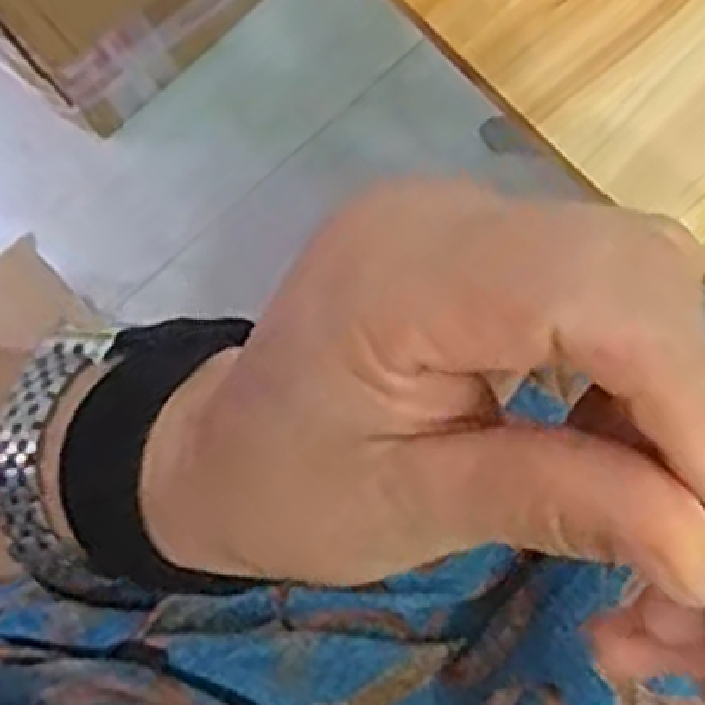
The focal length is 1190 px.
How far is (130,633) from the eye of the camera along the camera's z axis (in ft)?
1.542

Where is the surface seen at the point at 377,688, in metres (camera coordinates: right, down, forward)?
(0.012, 0.144, 0.524)

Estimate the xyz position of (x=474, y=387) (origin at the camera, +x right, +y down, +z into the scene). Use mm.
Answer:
(22, 6, 209)

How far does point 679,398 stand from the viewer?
0.177 m

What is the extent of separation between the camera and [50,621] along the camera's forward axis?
1.575 ft

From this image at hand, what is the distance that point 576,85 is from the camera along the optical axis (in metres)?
0.353

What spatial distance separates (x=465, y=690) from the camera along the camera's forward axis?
1.886 feet

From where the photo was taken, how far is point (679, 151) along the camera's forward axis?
1.132ft

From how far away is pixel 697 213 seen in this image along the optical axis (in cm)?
34.1

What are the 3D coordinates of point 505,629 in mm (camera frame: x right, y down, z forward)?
(78, 139, 604)

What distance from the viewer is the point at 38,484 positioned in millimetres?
273

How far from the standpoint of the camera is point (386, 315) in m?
0.193
